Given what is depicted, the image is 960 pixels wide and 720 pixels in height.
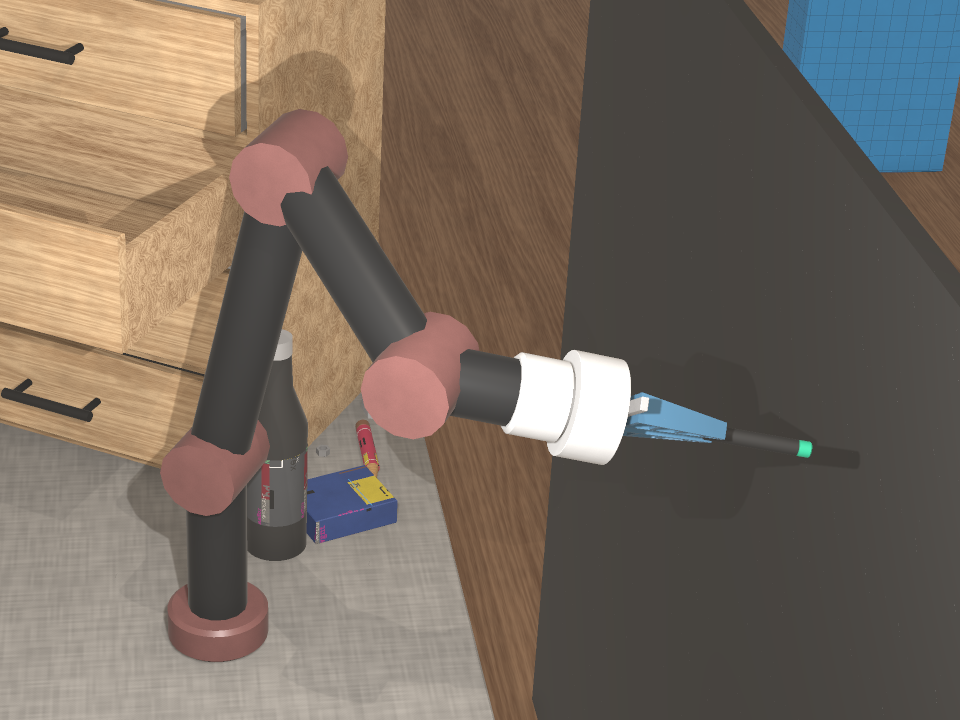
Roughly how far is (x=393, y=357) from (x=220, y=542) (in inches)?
14.44

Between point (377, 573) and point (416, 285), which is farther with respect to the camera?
point (416, 285)

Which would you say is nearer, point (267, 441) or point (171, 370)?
point (267, 441)

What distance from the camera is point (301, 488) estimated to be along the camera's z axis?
6.215 ft

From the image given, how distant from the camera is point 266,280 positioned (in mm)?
1591

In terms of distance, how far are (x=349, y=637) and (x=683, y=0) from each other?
2.618 ft

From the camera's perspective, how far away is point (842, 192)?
5.496 ft

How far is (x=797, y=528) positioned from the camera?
182.2cm

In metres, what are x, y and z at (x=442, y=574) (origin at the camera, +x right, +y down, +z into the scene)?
(-0.036, 0.206, 1.914)

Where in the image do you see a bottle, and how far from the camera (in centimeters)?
[282,468], 186.8 centimeters

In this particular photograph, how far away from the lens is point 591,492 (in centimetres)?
268.6

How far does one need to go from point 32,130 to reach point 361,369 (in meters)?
0.444

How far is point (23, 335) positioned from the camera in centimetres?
202.5

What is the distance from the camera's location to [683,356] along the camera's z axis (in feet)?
7.205

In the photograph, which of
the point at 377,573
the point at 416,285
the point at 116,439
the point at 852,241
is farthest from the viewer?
the point at 416,285

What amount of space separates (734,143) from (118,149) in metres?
0.611

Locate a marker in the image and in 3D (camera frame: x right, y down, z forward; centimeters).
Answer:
(367, 446), at (-11.8, 9.0, 207.8)

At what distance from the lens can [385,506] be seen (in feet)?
6.457

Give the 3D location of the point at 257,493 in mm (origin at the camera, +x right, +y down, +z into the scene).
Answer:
(-211, 127, 1885)
